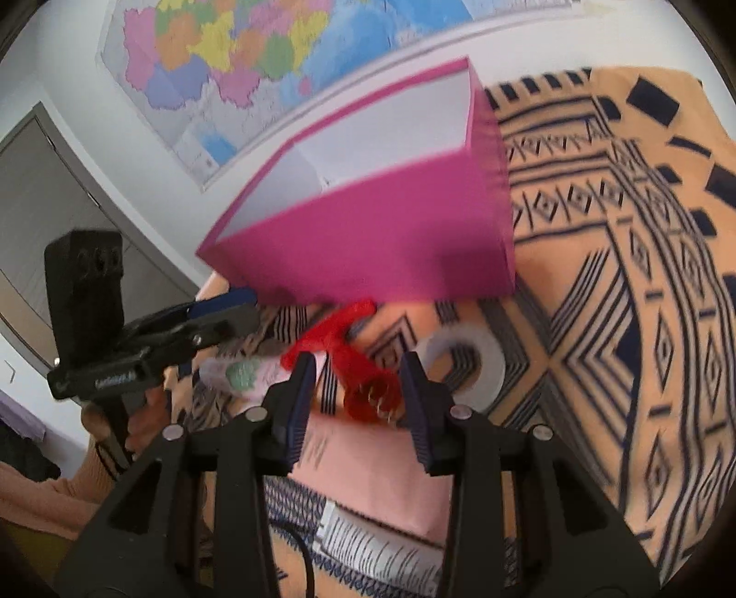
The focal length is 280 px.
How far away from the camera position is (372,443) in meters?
0.130

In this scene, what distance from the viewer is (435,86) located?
0.826ft

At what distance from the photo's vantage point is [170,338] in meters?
0.128

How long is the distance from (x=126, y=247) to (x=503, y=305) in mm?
1528

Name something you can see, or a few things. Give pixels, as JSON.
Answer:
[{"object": "map", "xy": [239, 51]}, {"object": "white tape ring", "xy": [465, 364]}]

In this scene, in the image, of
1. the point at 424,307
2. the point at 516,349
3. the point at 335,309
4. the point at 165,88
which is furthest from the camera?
the point at 165,88

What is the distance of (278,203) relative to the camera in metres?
0.369

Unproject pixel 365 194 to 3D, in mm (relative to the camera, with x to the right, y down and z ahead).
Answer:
(4, -46, 134)

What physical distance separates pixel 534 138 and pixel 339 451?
336mm

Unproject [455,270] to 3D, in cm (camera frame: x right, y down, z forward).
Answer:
(5.8, -1.1, 15.8)

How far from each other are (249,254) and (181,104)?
549 millimetres

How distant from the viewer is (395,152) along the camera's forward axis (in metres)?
0.350

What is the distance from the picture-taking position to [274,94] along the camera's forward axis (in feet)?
1.255

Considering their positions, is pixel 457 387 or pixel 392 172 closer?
pixel 392 172

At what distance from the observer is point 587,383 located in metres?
0.100

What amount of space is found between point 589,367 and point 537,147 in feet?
0.754

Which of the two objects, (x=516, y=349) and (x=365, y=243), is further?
(x=365, y=243)

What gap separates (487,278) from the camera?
6.05 inches
